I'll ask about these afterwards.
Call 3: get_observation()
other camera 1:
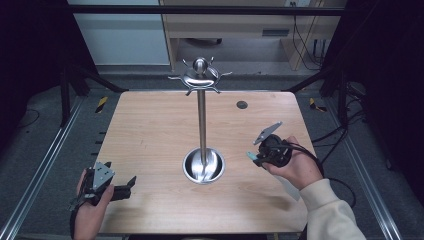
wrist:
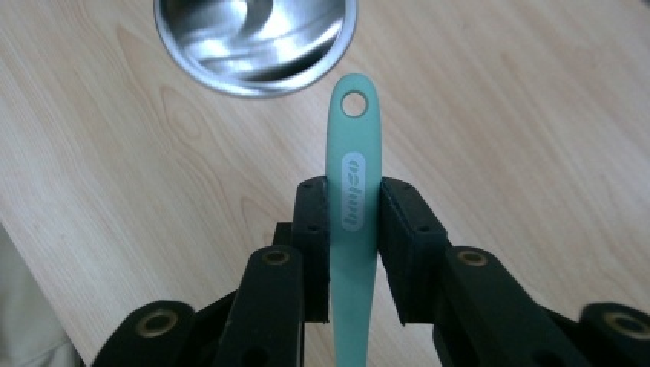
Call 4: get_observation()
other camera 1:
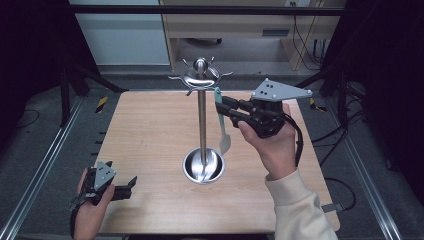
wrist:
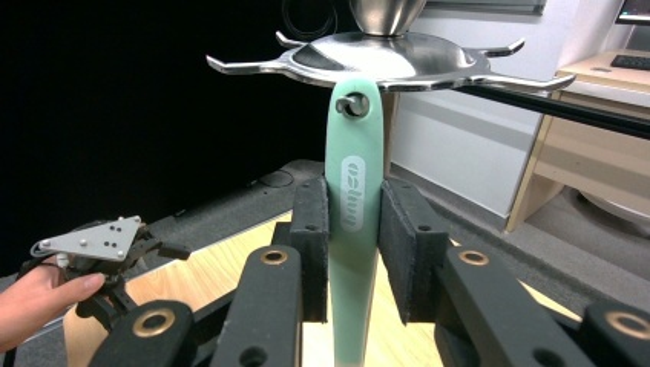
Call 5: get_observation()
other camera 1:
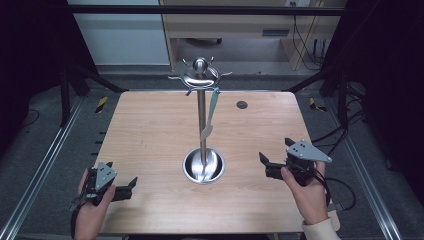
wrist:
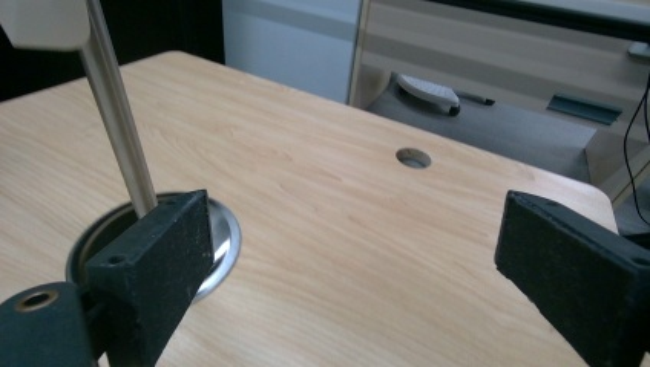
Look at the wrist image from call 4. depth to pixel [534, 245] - 148.9 cm
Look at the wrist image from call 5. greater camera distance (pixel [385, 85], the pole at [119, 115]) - pixel [385, 85]
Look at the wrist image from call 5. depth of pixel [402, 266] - 31.6 cm
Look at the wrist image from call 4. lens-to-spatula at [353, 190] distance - 10.0 cm
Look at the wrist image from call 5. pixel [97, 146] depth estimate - 41.8 cm
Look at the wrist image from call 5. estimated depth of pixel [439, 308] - 28.5 cm
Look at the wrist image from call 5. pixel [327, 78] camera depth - 159.2 cm
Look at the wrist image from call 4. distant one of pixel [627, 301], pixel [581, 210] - pixel [581, 210]
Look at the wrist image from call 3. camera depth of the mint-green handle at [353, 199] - 10.0 cm
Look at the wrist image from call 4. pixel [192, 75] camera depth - 138.6 cm
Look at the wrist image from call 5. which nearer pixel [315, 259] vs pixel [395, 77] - pixel [315, 259]
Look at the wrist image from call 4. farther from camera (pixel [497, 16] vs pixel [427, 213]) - pixel [497, 16]
